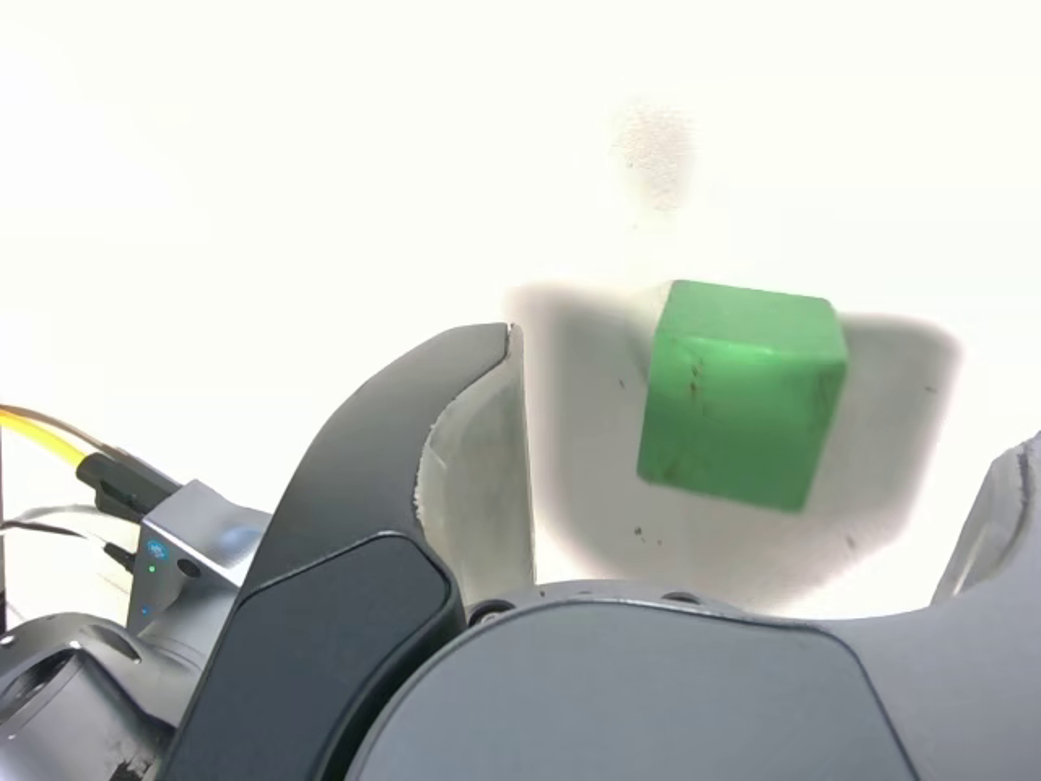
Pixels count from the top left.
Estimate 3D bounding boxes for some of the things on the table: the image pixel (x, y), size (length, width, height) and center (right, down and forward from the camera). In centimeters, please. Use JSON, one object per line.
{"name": "green cube", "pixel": [745, 384], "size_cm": [4.1, 3.9, 4.0], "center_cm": [5.4, -0.2, 16.0]}

